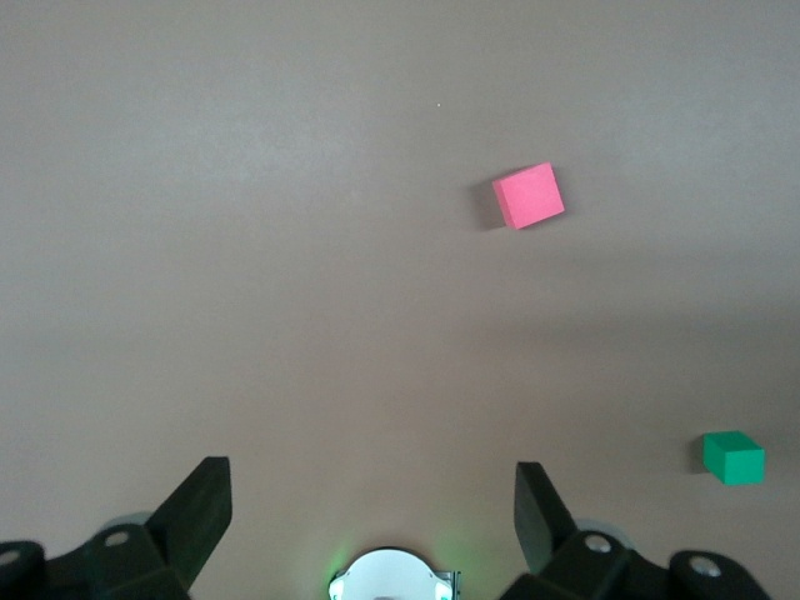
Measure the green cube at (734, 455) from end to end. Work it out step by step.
True size ≈ 7.0 cm
Edges: (734, 431), (734, 484)
Size in the image = 484 - 431 = 53 px
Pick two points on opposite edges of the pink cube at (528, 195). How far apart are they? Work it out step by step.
True size ≈ 5.8 cm
Edges: (520, 172), (538, 220)
Size in the image = √((538 - 520)² + (220 - 172)²) = 51 px
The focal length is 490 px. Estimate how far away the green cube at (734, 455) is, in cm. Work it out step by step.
Distance = focal length × true size / size in the image = 490 × 7.0 / 53 = 64.7 cm
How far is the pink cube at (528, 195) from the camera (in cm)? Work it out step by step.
Distance = focal length × true size / size in the image = 490 × 5.8 / 51 = 55.7 cm
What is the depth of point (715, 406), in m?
0.665
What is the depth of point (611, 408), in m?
0.671
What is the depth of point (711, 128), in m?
0.582
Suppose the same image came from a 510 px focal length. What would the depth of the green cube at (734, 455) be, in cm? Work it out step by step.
Distance = focal length × true size / size in the image = 510 × 7.0 / 53 = 67.4 cm
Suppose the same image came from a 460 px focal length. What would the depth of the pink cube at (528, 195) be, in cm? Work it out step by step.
Distance = focal length × true size / size in the image = 460 × 5.8 / 51 = 52.3 cm
